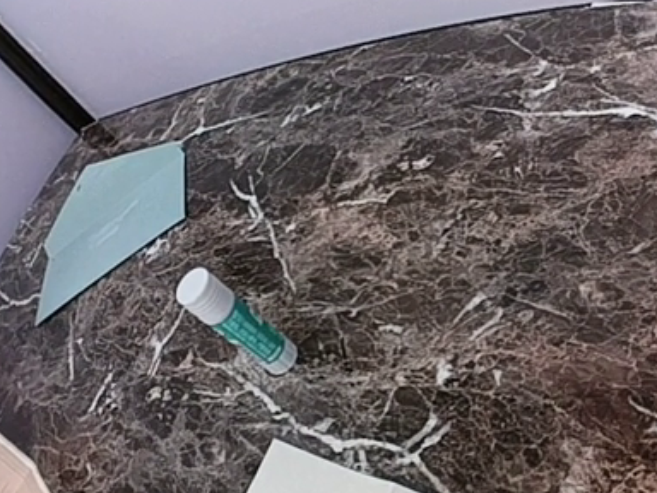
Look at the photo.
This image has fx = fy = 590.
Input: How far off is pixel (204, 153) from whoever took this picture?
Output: 58.8 centimeters.
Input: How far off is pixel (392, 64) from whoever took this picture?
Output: 50.7 centimeters.
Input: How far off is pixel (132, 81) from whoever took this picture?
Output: 79.5 centimeters.
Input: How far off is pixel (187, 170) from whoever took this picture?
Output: 58.5 centimeters.
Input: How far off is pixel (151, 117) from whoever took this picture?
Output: 73.0 centimeters.
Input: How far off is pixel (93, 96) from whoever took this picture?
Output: 86.8 centimeters.
